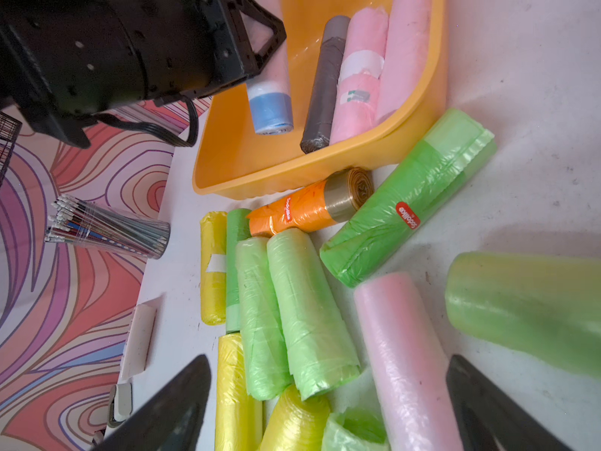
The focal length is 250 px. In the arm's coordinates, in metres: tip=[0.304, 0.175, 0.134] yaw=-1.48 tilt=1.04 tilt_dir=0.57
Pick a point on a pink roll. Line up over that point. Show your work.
Pink roll: at (404, 359)
Going straight down, the gripper lands at: (412, 360)
Error right in the image ≈ -0.005 m
Error up in the image ≈ 0.000 m
Image right, in the arm's axes = (cos(yaw), sin(yaw)) = (cos(-1.48), sin(-1.48)) = (0.091, -0.996)
Image up, in the arm's axes = (-sin(yaw), cos(yaw)) = (0.996, 0.091)
Move = error right × image right + error up × image up = -0.005 × (0.091, -0.996) + 0.000 × (0.996, 0.091) = (0.000, 0.005) m
Target = tip + move = (0.304, 0.175) + (0.000, 0.005) = (0.304, 0.180) m
Distance to move = √(0.000² + 0.005²) = 0.005 m
Already lined up (within 0.02 m)? 0.005 < 0.02, so yes
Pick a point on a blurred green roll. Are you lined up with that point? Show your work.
Blurred green roll: at (584, 324)
Going straight down, the gripper lands at: (412, 360)
Error right in the image ≈ 0.082 m
Error up in the image ≈ 0.017 m
Image right, in the arm's axes = (cos(yaw), sin(yaw)) = (cos(-1.48), sin(-1.48)) = (0.091, -0.996)
Image up, in the arm's axes = (-sin(yaw), cos(yaw)) = (0.996, 0.091)
Move = error right × image right + error up × image up = 0.082 × (0.091, -0.996) + 0.017 × (0.996, 0.091) = (0.024, -0.080) m
Target = tip + move = (0.304, 0.175) + (0.024, -0.080) = (0.328, 0.095) m
Distance to move = √(0.024² + (-0.080)²) = 0.084 m
Lined up (within 0.02 m)? 0.084 ≥ 0.02, so no
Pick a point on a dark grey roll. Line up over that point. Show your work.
Dark grey roll: at (323, 85)
Going straight down, the gripper lands at: (412, 360)
Error right in the image ≈ -0.065 m
Error up in the image ≈ 0.255 m
Image right, in the arm's axes = (cos(yaw), sin(yaw)) = (cos(-1.48), sin(-1.48)) = (0.091, -0.996)
Image up, in the arm's axes = (-sin(yaw), cos(yaw)) = (0.996, 0.091)
Move = error right × image right + error up × image up = -0.065 × (0.091, -0.996) + 0.255 × (0.996, 0.091) = (0.248, 0.088) m
Target = tip + move = (0.304, 0.175) + (0.248, 0.088) = (0.552, 0.263) m
Distance to move = √(0.248² + 0.088²) = 0.263 m
Already lined up (within 0.02 m)? 0.263 ≥ 0.02, so no
